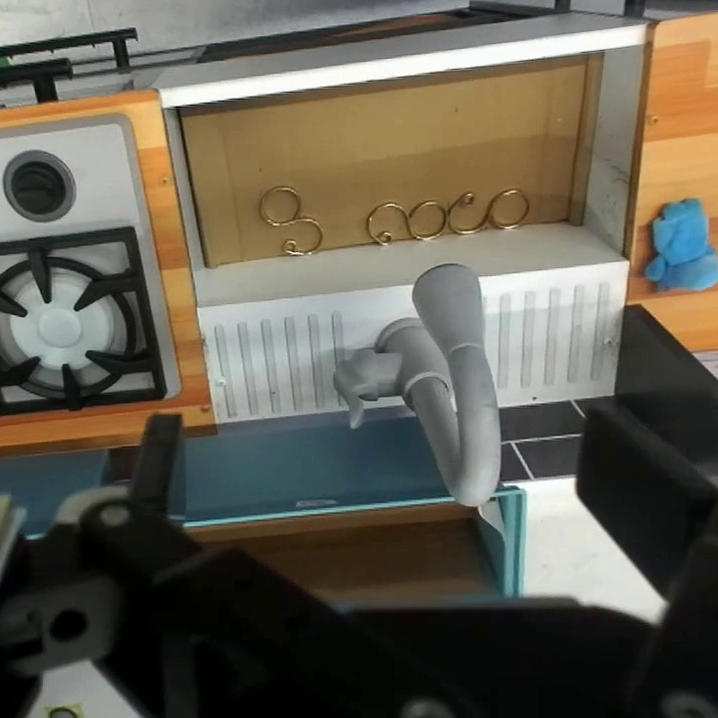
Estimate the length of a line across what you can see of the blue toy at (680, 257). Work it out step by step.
Actual span: about 6.2 cm
Edge pixels: (662, 209), (693, 291)
Apparent span = sqrt((693 - 662)^2 + (291 - 209)^2) = 88 px
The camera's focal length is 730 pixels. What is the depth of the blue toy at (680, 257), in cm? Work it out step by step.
Distance = focal length * actual span / apparent span = 730 * 6.2 / 88 = 51.4 cm
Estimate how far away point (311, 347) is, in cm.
58.9
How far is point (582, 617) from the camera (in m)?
0.093
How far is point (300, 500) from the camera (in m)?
0.449
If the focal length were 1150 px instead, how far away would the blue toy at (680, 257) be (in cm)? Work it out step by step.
Distance = focal length * actual span / apparent span = 1150 * 6.2 / 88 = 81.0 cm
